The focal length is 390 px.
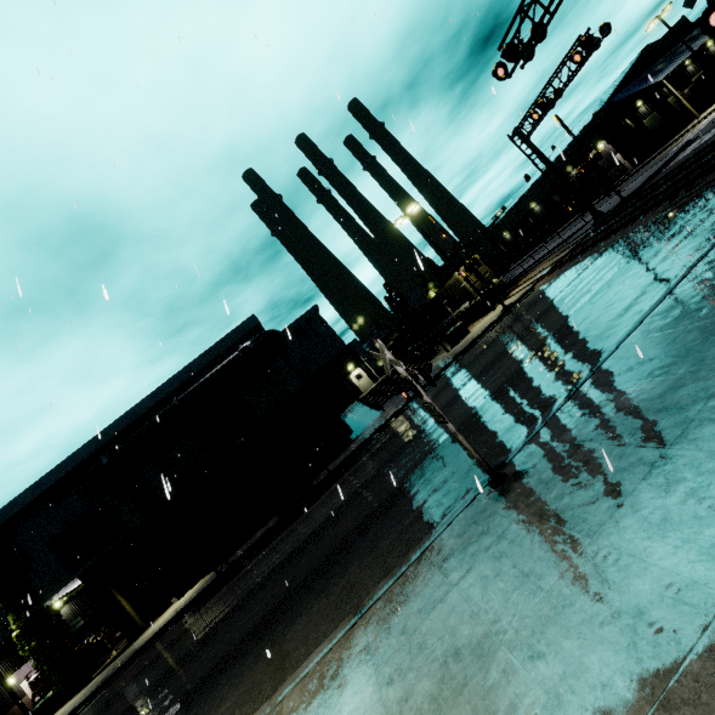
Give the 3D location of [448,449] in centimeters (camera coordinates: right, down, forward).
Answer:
(237, 239, 1007)

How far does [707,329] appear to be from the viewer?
5178 mm

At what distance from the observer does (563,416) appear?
6.15m

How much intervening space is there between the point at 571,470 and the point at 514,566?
1.45 m

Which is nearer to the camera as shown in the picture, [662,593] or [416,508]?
[662,593]

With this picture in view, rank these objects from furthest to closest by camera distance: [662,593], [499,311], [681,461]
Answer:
[499,311]
[681,461]
[662,593]

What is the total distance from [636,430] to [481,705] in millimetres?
3286

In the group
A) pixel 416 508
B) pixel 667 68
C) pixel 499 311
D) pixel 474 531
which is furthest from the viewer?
pixel 667 68

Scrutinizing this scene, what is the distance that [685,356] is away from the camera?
16.5 ft

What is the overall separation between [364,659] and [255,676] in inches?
156

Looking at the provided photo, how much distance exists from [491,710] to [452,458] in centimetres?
646

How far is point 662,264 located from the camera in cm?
981

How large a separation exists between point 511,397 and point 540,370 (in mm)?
1025

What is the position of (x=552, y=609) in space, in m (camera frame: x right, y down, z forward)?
(1.67, 2.16, 3.33)

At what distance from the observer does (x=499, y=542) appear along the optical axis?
4.68 metres

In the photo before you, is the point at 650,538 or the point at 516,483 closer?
the point at 650,538

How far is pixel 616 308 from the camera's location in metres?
9.55

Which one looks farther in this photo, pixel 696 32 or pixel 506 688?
pixel 696 32

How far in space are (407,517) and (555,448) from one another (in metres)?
3.89

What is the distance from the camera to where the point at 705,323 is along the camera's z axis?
17.5 feet

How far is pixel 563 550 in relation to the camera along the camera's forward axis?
12.5ft

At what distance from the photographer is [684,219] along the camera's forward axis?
1186 cm

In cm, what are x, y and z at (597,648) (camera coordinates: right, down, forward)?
(172, 208, 278)
